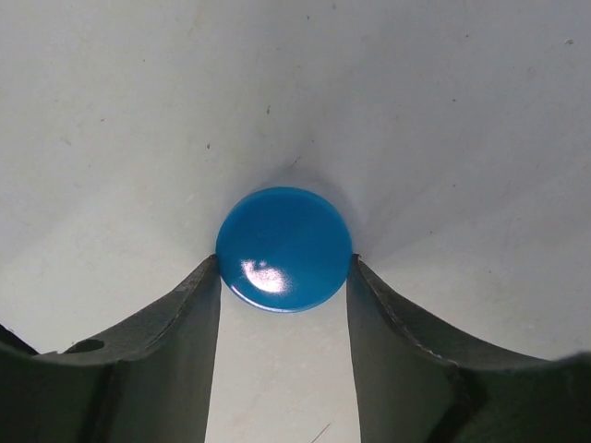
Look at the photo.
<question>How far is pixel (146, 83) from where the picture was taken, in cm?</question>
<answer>Maybe 12.6 centimetres.</answer>
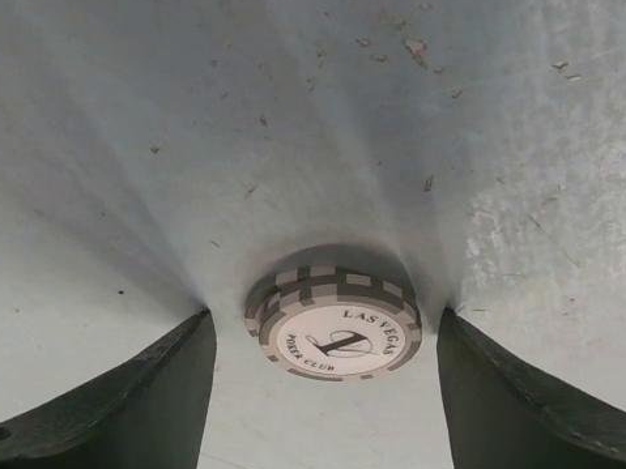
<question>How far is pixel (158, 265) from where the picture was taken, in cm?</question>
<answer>Maybe 13.3 centimetres.</answer>
